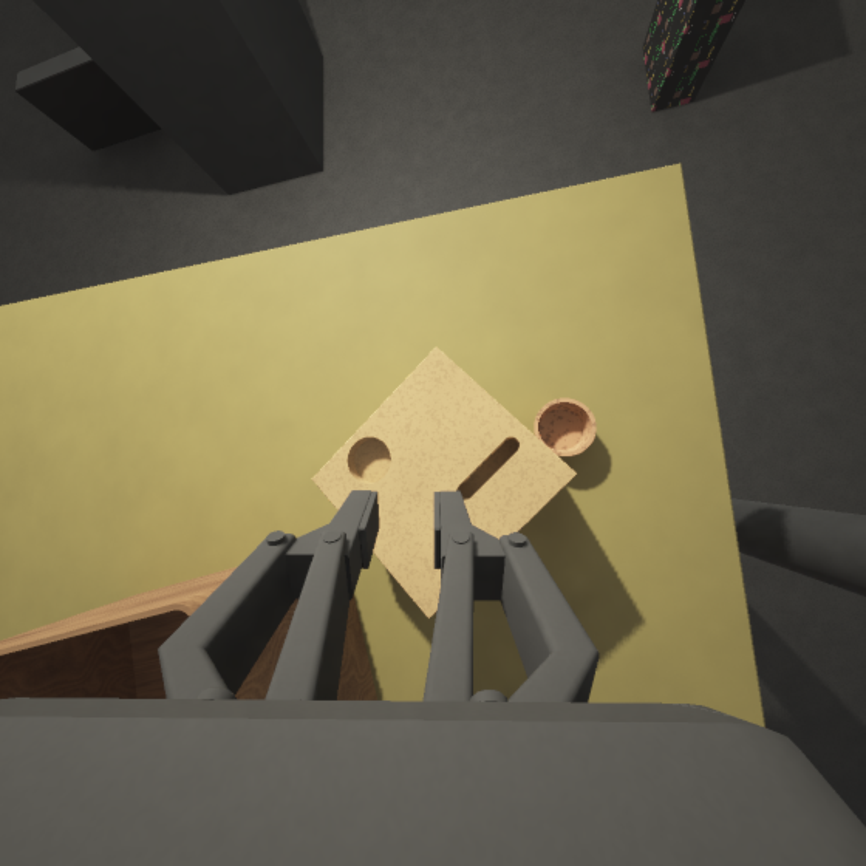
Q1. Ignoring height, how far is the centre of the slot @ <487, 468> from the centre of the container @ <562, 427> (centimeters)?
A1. About 6 cm.

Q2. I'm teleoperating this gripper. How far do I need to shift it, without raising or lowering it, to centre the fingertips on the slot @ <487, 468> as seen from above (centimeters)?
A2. About 3 cm.

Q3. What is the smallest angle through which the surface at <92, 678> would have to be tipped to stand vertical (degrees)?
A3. About 0°.

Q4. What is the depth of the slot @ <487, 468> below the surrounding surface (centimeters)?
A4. About 2 cm.

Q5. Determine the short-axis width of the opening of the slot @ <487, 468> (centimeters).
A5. About 1 cm.

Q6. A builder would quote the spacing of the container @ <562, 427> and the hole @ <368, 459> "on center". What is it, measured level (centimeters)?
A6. About 13 cm.

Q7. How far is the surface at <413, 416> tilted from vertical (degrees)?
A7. About 90°.

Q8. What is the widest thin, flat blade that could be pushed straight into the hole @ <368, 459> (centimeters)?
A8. About 3 cm.

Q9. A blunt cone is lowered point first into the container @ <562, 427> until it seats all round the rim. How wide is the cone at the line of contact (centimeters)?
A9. About 4 cm.

